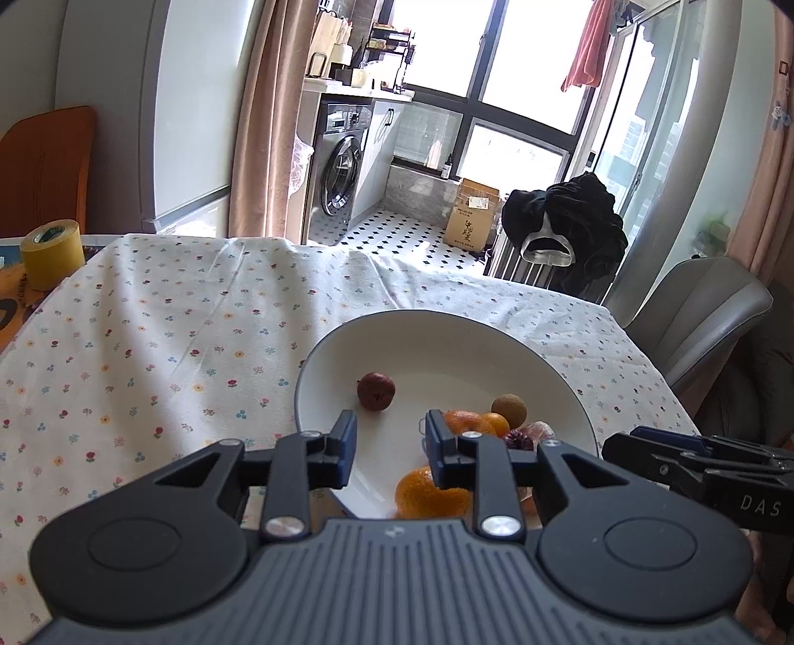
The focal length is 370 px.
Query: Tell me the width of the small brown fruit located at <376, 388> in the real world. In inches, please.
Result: ~1.0 in
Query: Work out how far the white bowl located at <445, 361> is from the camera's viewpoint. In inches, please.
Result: ~11.5 in
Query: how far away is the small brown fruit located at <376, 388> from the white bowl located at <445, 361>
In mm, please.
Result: ~75 mm
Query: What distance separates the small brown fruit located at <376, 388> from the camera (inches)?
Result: ~9.5 in
